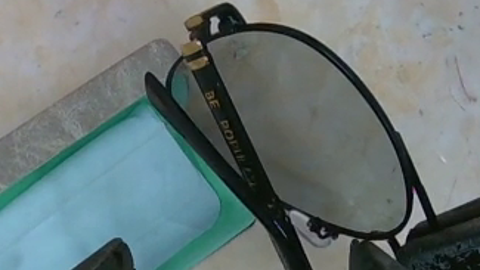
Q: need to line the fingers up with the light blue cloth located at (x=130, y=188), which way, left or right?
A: Left, that's it.
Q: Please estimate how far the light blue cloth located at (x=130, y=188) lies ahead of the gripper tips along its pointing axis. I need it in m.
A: 0.096 metres.
